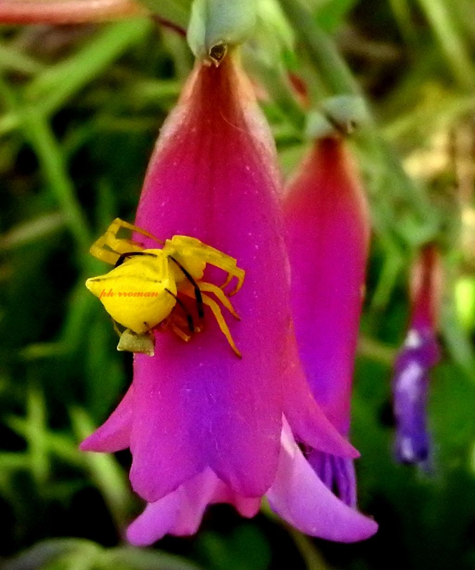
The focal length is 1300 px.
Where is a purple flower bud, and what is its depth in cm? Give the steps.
Pixel: (418, 361)
Edges: (407, 462), (430, 245)
Size in pixels = √((430 - 407)² + (462 - 245)²) = 218 px
Physical size ≈ 2.0 cm
Distance from the camera = focal length × physical size / size in pixels = 1300 × 2.0 / 218 = 11.9 cm
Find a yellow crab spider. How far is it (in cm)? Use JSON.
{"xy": [160, 285], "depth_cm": 8.6}
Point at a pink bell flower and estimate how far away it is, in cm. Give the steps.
Pixel: (201, 378)
Edges: (211, 67), (245, 515)
Size in pixels = √((245 - 211)² + (515 - 67)²) = 449 px
Physical size ≈ 3.1 cm
Distance from the camera = focal length × physical size / size in pixels = 1300 × 3.1 / 449 = 9.0 cm
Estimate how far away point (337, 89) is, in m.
0.107
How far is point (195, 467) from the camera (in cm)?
8.6
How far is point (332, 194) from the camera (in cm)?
10.1
